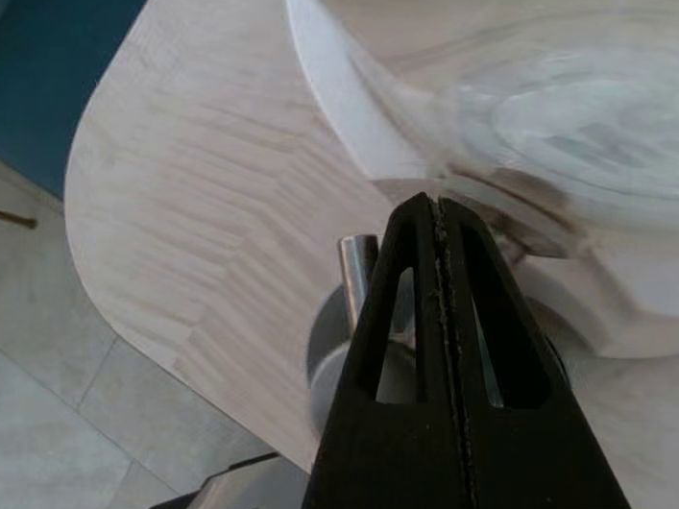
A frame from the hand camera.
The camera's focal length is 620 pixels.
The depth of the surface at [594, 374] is 33.6 centimetres.
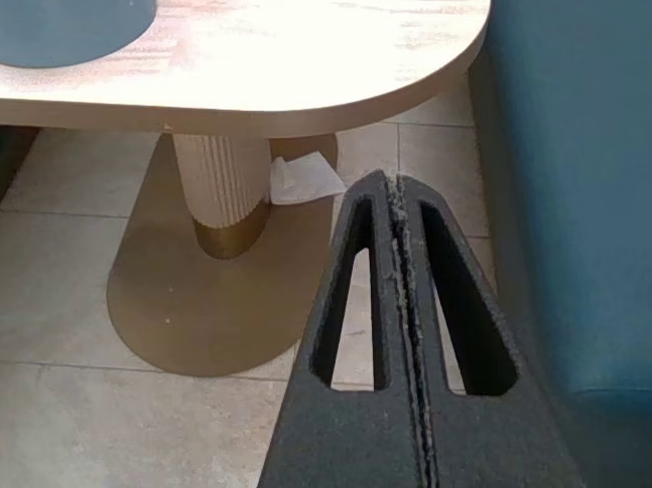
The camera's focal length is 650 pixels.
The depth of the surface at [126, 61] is 37.8 centimetres.
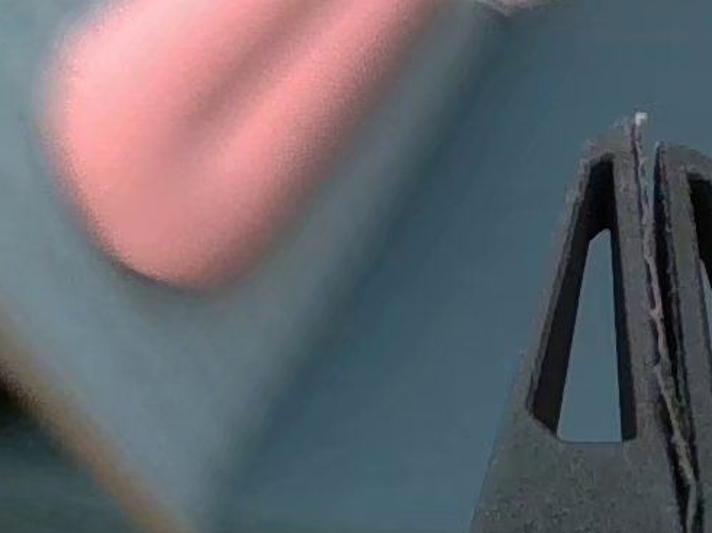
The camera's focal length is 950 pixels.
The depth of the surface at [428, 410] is 78.9 centimetres.
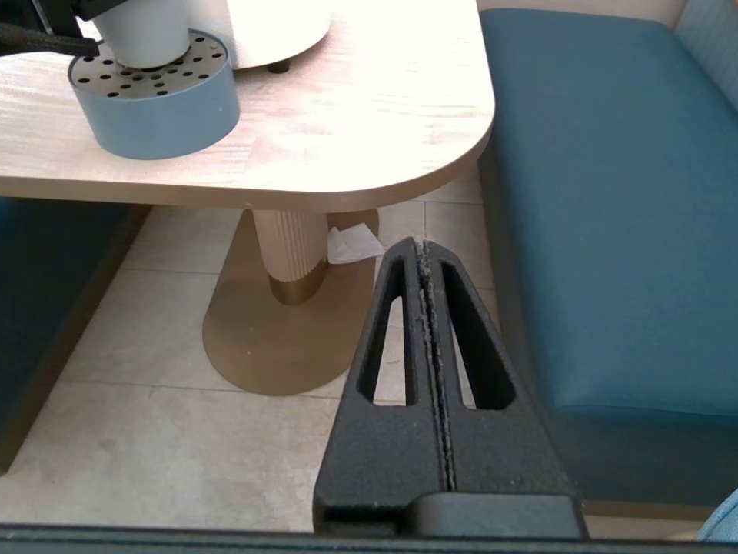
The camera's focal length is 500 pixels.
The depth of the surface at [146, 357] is 110.2 centimetres.
